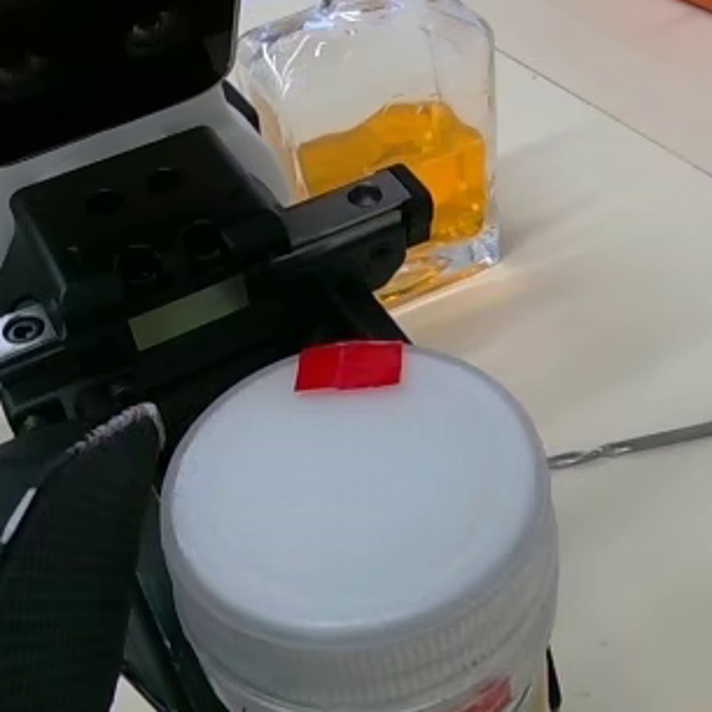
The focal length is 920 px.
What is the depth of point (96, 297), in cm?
12.9
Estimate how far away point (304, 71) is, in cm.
32.9
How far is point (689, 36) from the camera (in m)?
0.549
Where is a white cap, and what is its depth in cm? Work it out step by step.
Position in the image: (358, 482)
Opposite edges: (171, 572), (554, 540)
Size in pixels = √((554 - 171)² + (572 - 540)²) = 384 px
Actual size ≈ 3.6 cm
Depth = focal length × actual size / size in pixels = 920 × 3.6 / 384 = 8.6 cm
